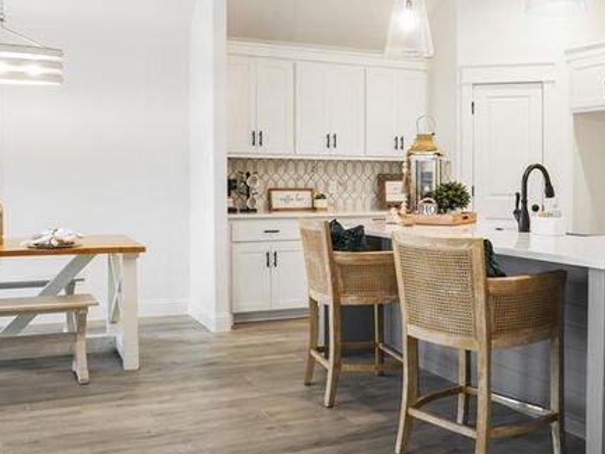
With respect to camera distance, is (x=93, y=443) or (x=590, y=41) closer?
(x=93, y=443)

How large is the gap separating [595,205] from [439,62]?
1847mm

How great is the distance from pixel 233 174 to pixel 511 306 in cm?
399

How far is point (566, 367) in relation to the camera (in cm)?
321

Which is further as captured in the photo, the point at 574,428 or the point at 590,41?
the point at 590,41

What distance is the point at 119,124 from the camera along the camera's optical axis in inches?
237

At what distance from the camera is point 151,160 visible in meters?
6.15

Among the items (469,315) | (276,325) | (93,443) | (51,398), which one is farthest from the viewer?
(276,325)

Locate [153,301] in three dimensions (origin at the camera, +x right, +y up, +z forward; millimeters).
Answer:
(-1226, -606, 6206)

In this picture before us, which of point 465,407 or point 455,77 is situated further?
point 455,77

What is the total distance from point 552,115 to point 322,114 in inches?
76.2

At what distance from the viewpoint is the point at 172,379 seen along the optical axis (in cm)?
426

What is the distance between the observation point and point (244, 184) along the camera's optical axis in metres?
6.36

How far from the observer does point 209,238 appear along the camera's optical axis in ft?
18.4

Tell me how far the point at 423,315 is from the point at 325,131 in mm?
3688

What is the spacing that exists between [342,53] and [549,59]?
5.77 ft

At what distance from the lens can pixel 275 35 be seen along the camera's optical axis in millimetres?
6432

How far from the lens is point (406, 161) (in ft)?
13.3

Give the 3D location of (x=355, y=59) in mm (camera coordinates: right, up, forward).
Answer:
(466, 1484, 6403)

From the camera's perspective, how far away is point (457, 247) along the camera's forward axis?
265 cm

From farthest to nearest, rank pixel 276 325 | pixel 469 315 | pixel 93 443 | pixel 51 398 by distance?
pixel 276 325 → pixel 51 398 → pixel 93 443 → pixel 469 315

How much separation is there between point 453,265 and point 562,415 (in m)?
0.78

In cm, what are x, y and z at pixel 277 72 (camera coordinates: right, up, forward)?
(-21, 131, 616)
